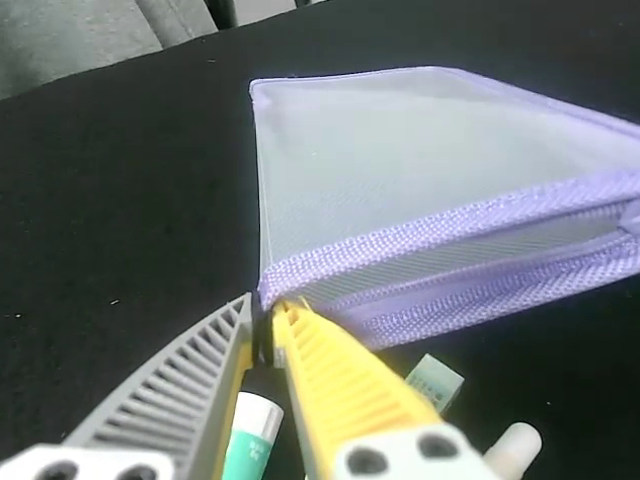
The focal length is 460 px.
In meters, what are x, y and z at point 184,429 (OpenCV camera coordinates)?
(-0.024, 0.034, 0.083)

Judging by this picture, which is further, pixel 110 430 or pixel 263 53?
pixel 263 53

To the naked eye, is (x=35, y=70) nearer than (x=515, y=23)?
No

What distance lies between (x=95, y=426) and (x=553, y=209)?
131 mm

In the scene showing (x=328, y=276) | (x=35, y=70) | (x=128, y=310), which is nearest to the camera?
(x=328, y=276)

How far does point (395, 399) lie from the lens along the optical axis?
0.090 m

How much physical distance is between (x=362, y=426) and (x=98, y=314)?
0.182 metres

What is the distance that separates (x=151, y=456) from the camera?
0.071 metres

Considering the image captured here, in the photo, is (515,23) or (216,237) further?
(515,23)

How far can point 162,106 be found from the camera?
1.147ft

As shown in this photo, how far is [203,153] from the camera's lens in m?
0.304

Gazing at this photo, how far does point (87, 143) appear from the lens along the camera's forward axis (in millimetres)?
326

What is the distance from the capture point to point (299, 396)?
3.78 inches

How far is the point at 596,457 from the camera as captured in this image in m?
0.167

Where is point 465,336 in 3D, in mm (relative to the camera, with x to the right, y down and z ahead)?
(62, 42, 201)

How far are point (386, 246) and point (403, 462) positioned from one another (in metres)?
0.071

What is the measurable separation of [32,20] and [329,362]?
1.618ft

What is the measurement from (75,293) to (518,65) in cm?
32.7

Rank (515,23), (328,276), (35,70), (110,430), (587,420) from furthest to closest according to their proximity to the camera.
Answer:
(35,70)
(515,23)
(587,420)
(328,276)
(110,430)

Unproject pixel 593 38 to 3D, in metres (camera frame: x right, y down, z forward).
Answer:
(0.207, -0.152, 0.351)

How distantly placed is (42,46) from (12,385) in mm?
384

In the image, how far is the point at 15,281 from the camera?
0.244 m

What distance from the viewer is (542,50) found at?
1.140 ft
